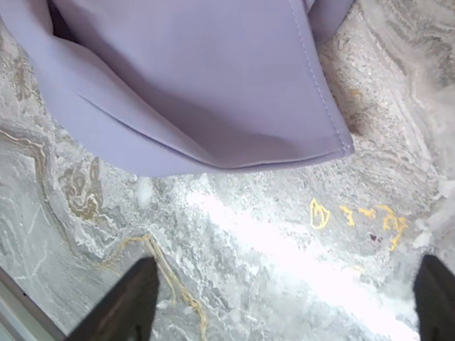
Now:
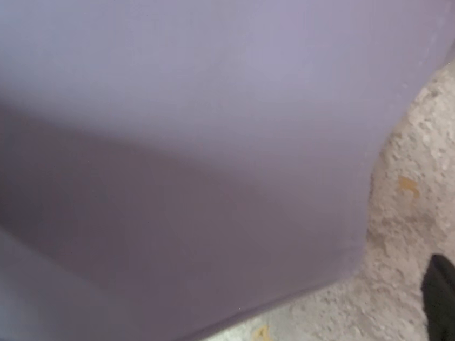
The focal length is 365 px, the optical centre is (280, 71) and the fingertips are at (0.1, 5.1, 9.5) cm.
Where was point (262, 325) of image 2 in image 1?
[313, 199]
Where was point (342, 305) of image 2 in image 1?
[349, 172]
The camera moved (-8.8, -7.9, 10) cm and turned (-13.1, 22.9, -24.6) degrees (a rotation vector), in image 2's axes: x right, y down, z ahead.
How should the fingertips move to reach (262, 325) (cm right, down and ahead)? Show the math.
In image 1: (313, 199)
Lens distortion: small
Corrected for the turn = (313, 199) rotated by (13.1, -22.9, 24.6) degrees = (129, 88)
Disparity in y = 88 - 325 = -237 px
Pixels from centre = 88 - 71 = 17 px
Depth = (focal length · move down - pixels from centre · move ahead) / disparity = (365 · (-7.9) - 17 · 10) / (-237) = (-2883.5 - 170) / (-237) = -3053.5 / (-237) = 12.9 cm
Right of the camera ≈ -0.6 cm
Down from the camera ≈ 8.4 cm
From the fingertips = (right, down, depth) - fingertips = (-0.6, 8.4, 12.9) - (0.1, 5.1, 9.5) = (-0.7, 3.3, 3.4) cm
Between the fingers? no
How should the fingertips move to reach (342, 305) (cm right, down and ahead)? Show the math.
In image 1: (349, 172)
Lens distortion: small
Corrected for the turn = (349, 172) rotated by (13.1, -22.9, 24.6) degrees = (175, 77)
Disparity in y = 77 - 305 = -228 px
Pixels from centre = 77 - 71 = 6 px
Depth = (focal length · move down - pixels from centre · move ahead) / disparity = (365 · (-7.9) - 6 · 10) / (-228) = (-2883.5 - 60) / (-228) = -2943.5 / (-228) = 12.9 cm
Right of the camera ≈ 2.2 cm
Down from the camera ≈ 7.7 cm
From the fingertips = (right, down, depth) - fingertips = (2.2, 7.7, 12.9) - (0.1, 5.1, 9.5) = (2.1, 2.6, 3.4) cm
Between the fingers? no
